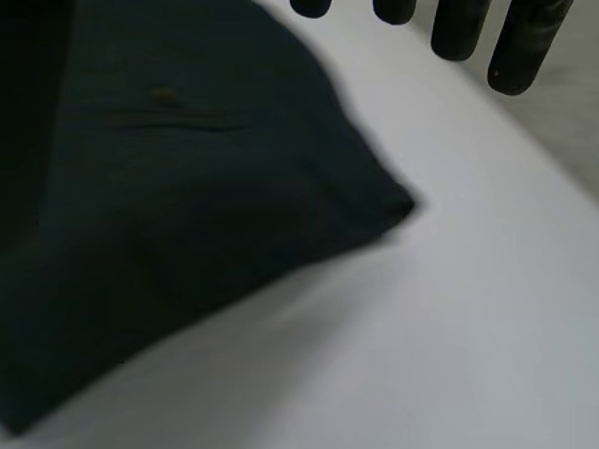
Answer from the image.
the point at (425,119) distance to camera = 0.557 m
the point at (560,330) camera range = 0.451 m
the point at (404,237) depth = 0.423 m
nearer of the point at (555,259) and the point at (447,314) = the point at (447,314)
the point at (550,329) depth estimate = 0.445 m
distance between the point at (550,329) and the point at (425,119) = 0.241 m
the point at (432,392) camera depth = 0.337 m
